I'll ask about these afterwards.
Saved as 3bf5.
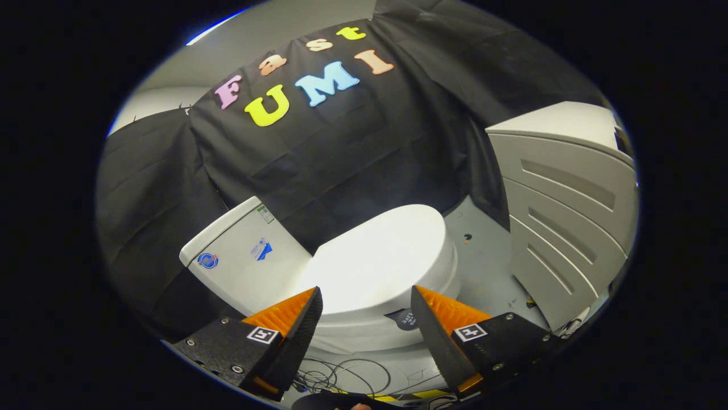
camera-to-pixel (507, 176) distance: 30.6 cm.
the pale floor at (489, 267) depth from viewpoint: 60.7 cm.
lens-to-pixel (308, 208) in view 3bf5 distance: 111.9 cm.
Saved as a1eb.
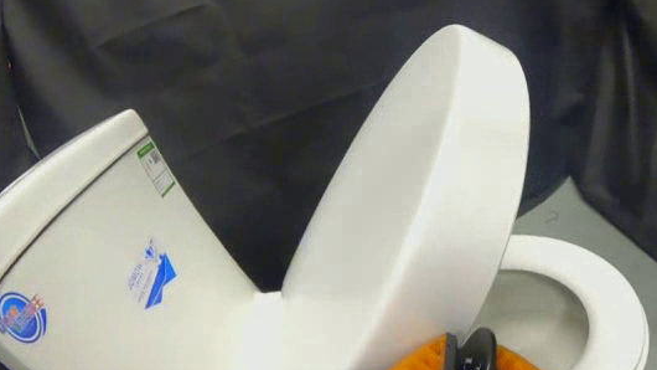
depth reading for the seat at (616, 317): 32.4 cm.
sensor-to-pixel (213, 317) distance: 43.4 cm.
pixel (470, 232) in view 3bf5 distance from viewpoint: 84.5 cm.
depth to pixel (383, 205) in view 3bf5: 111.1 cm.
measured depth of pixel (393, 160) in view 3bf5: 102.6 cm.
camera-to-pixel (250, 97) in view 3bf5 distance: 89.1 cm.
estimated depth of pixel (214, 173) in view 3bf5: 97.0 cm.
